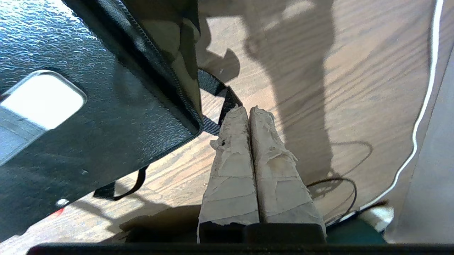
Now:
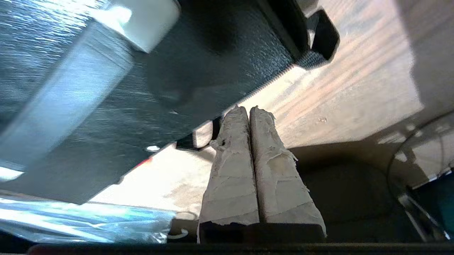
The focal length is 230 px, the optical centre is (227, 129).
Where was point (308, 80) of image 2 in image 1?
[188, 154]
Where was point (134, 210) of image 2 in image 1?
out of view
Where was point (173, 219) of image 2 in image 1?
out of view
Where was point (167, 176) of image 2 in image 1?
[45, 228]
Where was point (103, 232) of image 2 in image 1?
out of view
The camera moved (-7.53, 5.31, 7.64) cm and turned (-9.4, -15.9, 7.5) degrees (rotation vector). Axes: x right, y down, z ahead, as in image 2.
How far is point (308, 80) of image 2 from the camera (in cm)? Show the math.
In image 1: (188, 154)
Lens distortion: small
Corrected for the turn = (188, 154) rotated by (9.4, 15.9, -7.5) degrees = (253, 117)
Shift in x = 253 - 308 = -55 px
Pixels from centre = 253 - 227 = 26 px
Depth = (focal length × move right - pixels from centre × move ahead) / shift = (230 × (-7.53) - 26 × 7.64) / (-55) = (-1731.9 - 198.64) / (-55) = -1930.54 / (-55) = 35.1 cm
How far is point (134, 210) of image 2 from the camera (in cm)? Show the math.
In image 1: out of view, so can't triangulate
Estimated depth ≈ 63.0 cm
